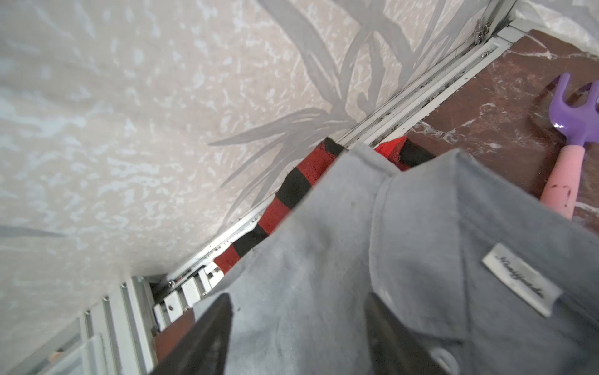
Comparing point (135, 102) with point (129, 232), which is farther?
point (129, 232)

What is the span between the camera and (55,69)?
127 mm

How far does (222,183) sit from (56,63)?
0.175m

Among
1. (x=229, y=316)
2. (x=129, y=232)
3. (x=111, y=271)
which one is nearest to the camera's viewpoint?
(x=229, y=316)

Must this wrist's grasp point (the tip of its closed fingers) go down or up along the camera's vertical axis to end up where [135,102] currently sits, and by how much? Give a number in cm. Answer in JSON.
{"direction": "up", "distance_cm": 11.2}

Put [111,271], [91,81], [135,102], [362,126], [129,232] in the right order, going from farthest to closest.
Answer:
[362,126]
[111,271]
[129,232]
[135,102]
[91,81]

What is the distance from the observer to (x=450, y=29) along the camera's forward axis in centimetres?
34.8

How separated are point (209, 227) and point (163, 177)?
0.129 metres

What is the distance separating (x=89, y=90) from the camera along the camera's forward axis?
5.62 inches

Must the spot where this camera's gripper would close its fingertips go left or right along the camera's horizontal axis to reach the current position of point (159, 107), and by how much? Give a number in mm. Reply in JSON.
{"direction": "left", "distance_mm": 115}

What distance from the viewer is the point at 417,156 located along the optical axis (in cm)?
20.6

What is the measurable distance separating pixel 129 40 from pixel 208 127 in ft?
0.281

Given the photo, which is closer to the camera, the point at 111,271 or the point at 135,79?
the point at 135,79

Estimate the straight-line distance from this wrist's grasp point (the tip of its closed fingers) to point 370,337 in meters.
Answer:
0.032

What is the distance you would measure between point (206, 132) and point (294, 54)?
0.116 metres

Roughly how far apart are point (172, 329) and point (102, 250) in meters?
0.127

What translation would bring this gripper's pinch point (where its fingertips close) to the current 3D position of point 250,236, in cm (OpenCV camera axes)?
(-5.1, -0.1, 13.2)

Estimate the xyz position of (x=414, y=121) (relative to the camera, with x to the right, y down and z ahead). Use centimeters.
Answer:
(17.2, -9.1, 31.2)

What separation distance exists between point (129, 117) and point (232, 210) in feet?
0.634

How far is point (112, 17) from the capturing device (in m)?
0.126

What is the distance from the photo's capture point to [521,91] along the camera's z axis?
0.296 meters

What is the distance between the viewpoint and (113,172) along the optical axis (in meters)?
0.190

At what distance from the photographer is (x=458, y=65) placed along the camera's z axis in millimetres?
362

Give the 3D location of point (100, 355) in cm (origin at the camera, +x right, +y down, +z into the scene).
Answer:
(-26.2, 20.9, 27.8)

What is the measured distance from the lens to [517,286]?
0.401ft

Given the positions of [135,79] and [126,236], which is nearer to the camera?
[135,79]

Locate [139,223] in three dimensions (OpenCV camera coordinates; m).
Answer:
(-0.188, 0.040, 0.248)
